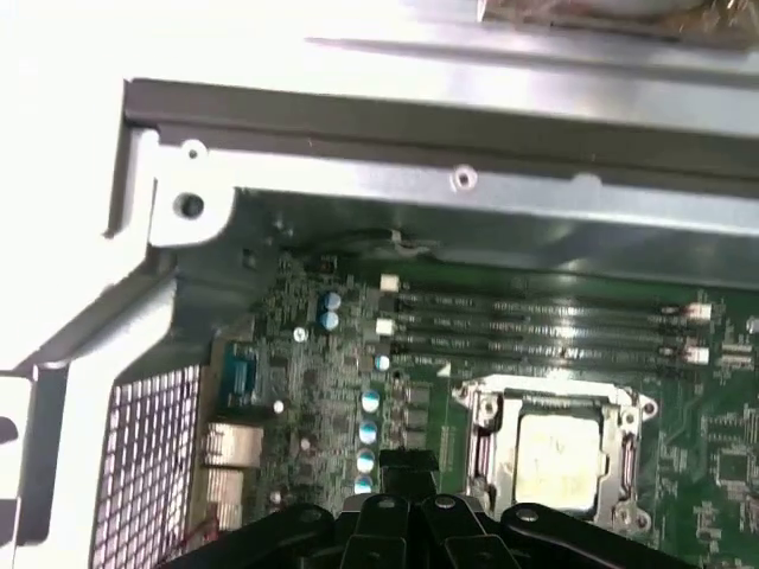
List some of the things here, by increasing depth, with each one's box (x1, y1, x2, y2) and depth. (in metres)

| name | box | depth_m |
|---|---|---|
| metal computer case | [17, 81, 759, 568] | 0.087 |
| green motherboard | [212, 256, 759, 569] | 0.235 |

